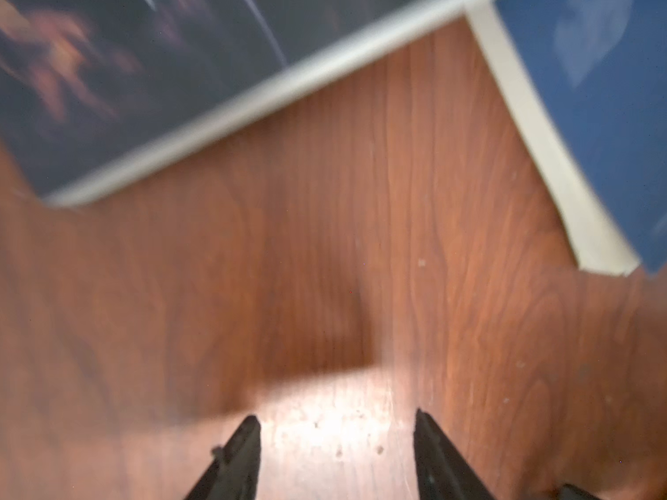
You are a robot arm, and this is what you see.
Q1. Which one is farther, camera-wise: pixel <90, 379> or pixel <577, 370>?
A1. pixel <577, 370>

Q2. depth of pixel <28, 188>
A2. about 8.8 cm

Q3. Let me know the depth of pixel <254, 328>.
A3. about 10.7 cm

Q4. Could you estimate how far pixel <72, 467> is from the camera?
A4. about 10.1 cm

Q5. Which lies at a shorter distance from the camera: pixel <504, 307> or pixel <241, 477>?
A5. pixel <241, 477>

